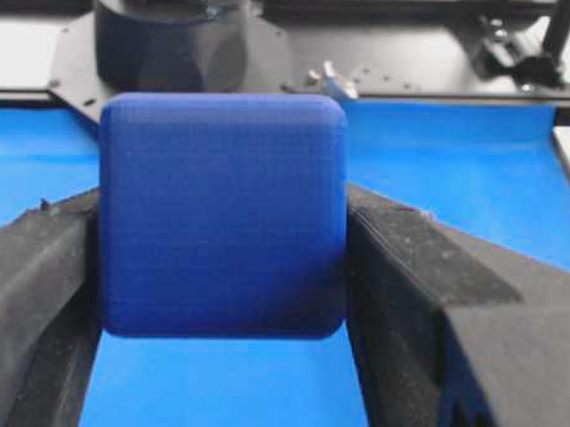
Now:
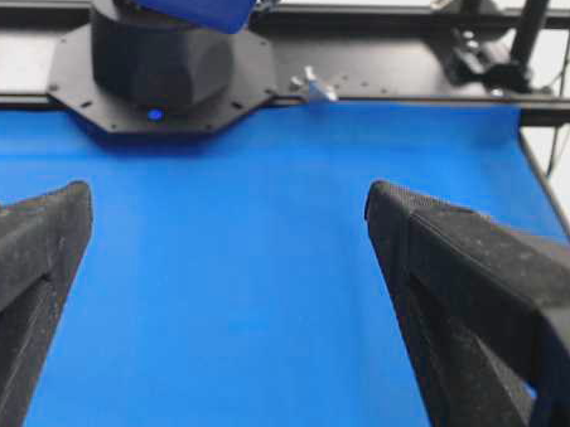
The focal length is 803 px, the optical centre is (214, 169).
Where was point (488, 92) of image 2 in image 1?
[518, 87]
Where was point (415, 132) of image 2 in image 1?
[440, 133]
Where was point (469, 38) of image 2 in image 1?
[498, 27]
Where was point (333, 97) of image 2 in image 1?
[353, 94]
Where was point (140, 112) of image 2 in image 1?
hidden
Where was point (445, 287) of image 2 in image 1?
on the gripper
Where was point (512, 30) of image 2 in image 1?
[544, 19]
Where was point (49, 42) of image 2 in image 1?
[50, 31]
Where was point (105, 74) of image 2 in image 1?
[109, 72]
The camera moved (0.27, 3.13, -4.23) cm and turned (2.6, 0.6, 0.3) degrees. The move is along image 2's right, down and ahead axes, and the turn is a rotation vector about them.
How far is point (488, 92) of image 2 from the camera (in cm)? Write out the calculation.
Match in image 1: (518, 87)
Lens distortion: small
With the camera's turn undone = (518, 87) rotated by (-2.6, -0.6, -0.3) degrees = (507, 122)
Parallax in y = 122 - 92 = 30 px
Pixels from centre = 122 - 169 = -47 px
Depth = (focal length · move down - pixels from centre · move ahead) / parallax = (803 · 3.13 - (-47) · (-4.23)) / 30 = (2513.39 - 198.81) / 30 = 2314.58 / 30 = 77.2 cm
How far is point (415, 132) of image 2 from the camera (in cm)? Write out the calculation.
Match in image 1: (440, 133)
Lens distortion: small
With the camera's turn undone = (440, 133) rotated by (-2.6, -0.6, -0.3) degrees = (431, 168)
Parallax in y = 168 - 132 = 36 px
Pixels from centre = 168 - 169 = -1 px
Depth = (focal length · move down - pixels from centre · move ahead) / parallax = (803 · 3.13 - (-1) · (-4.23)) / 36 = (2513.39 - 4.23) / 36 = 2509.16 / 36 = 69.7 cm
